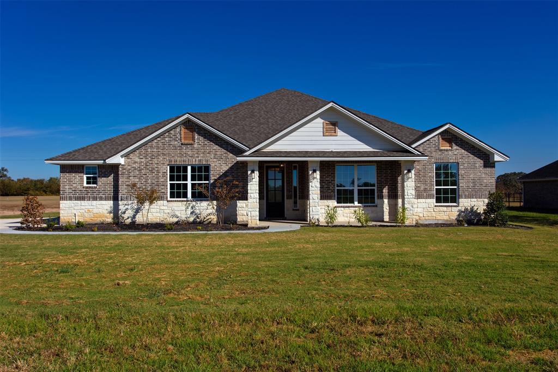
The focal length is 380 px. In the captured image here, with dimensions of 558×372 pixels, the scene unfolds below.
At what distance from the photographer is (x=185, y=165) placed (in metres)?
17.8

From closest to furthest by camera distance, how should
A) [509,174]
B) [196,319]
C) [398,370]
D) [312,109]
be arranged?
[398,370] → [196,319] → [312,109] → [509,174]

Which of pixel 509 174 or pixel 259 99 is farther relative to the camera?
pixel 509 174

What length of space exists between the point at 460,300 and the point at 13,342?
591cm

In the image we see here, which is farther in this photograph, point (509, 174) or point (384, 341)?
point (509, 174)

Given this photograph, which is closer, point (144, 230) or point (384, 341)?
point (384, 341)

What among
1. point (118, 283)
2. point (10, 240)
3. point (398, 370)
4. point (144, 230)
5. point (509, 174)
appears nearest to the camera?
point (398, 370)

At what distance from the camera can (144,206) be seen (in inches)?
695

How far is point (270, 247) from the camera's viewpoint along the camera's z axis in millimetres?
10977

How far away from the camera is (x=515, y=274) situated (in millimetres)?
7418

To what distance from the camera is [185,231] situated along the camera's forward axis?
1565cm

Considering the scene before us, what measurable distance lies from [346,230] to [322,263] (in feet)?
23.2

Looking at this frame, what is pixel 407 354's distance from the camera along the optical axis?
408 cm

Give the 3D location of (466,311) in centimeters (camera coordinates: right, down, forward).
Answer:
(255, 170, 523)

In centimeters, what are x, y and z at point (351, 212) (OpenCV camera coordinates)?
(345, 126, 1838)

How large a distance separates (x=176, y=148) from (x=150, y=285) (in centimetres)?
1166

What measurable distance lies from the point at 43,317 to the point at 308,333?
354 cm

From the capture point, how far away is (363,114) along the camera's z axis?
2408cm

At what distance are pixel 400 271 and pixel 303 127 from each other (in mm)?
11659

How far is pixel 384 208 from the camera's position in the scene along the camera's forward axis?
18641 mm

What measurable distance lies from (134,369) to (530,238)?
44.5 feet

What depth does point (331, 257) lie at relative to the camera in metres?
9.45

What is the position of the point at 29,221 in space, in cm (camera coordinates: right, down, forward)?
(-1055, 151, 1622)
